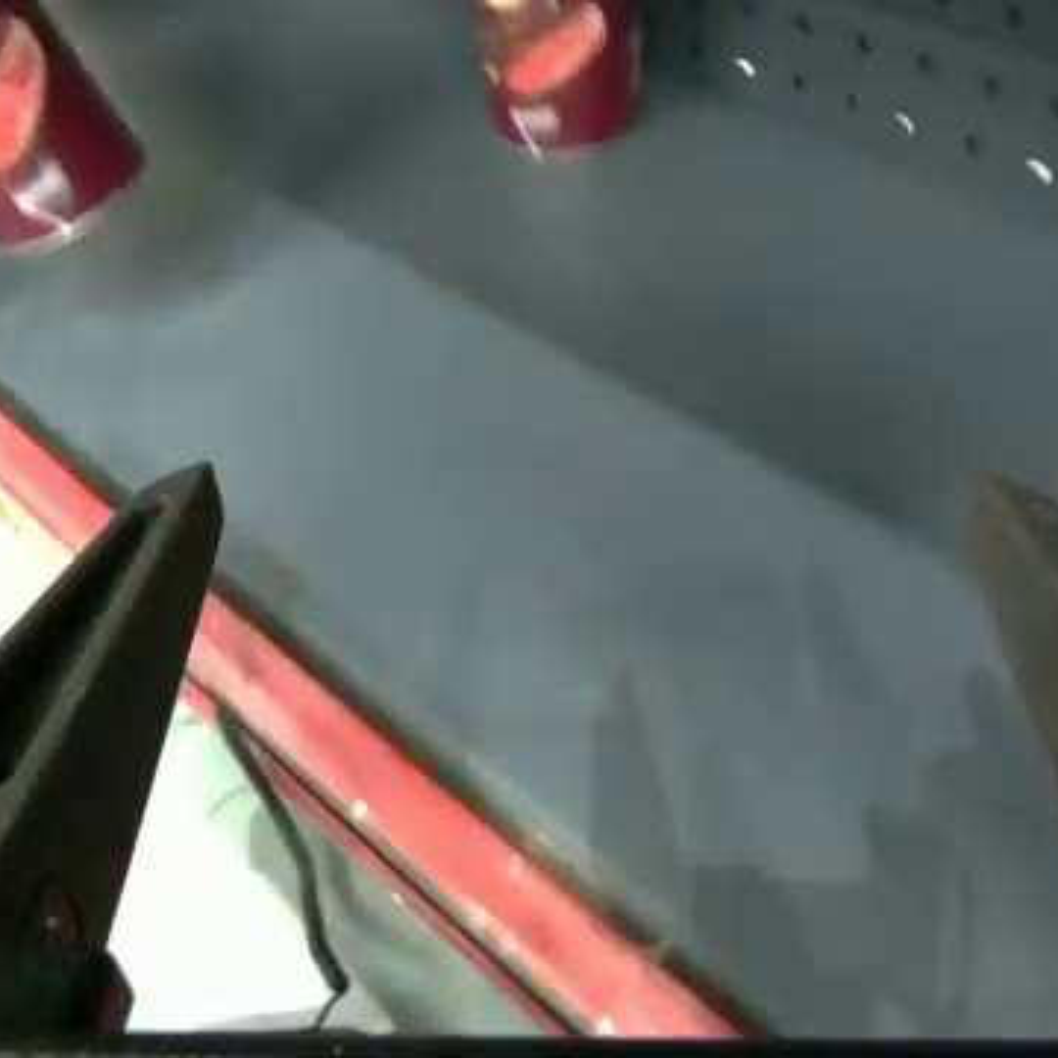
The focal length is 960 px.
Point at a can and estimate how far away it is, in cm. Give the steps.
Position in the image: (580, 86)
Edges: (486, 74), (639, 74)
Apparent span = 639 - 486 = 153 px
Physical span ≈ 6.4 cm
Depth = focal length × physical span / apparent span = 960 × 6.4 / 153 = 40.2 cm
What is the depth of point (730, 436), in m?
0.342
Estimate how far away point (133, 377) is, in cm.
38.8
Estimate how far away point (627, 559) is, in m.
0.320
